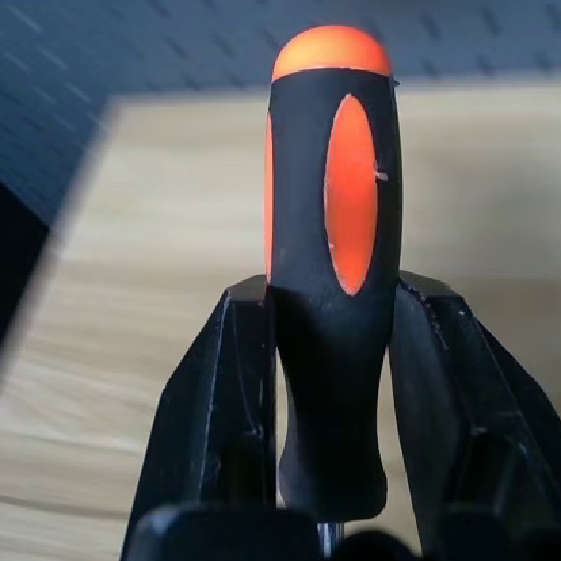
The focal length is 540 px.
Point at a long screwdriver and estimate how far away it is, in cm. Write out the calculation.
Location: (334, 190)
Edges: (334, 26), (334, 522)
Span in pixels = 522 − 26 = 496 px
Real span ≈ 9.0 cm
Depth = focal length × real span / span in pixels = 540 × 9.0 / 496 = 9.8 cm
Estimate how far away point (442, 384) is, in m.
0.073
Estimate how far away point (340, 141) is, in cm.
8.9
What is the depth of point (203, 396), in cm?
6.9
